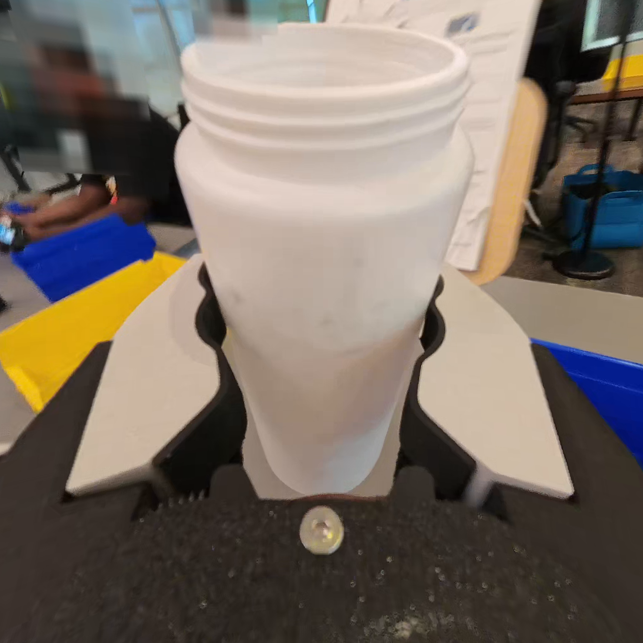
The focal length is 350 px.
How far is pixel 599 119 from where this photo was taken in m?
3.355

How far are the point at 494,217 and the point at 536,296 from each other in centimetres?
22.9

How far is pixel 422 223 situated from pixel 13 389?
77.2cm

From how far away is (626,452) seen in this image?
6.6 centimetres

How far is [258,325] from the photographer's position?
0.091 metres

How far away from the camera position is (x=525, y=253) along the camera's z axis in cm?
179.1

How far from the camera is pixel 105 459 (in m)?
0.064

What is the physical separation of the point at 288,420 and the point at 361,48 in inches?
4.52

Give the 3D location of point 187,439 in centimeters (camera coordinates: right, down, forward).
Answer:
(-2.4, 2.1, 6.7)

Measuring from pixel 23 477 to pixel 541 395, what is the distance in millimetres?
97

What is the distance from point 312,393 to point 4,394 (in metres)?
0.724

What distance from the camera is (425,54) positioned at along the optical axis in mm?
72

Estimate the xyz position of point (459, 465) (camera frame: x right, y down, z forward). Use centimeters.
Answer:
(2.6, 2.6, 6.7)

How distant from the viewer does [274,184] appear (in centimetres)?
6.1

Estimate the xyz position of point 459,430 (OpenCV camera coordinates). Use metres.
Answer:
(0.027, 0.020, 0.069)

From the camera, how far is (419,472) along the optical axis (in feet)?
0.205

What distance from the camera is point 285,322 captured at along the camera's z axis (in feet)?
0.281
